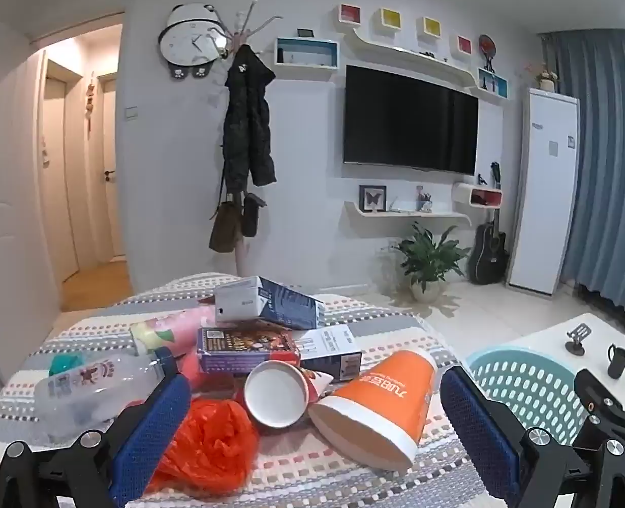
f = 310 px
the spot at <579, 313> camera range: 1.8 meters
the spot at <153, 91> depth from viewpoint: 1.5 meters
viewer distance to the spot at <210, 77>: 1.5 meters
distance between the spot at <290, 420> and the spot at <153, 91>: 1.9 meters
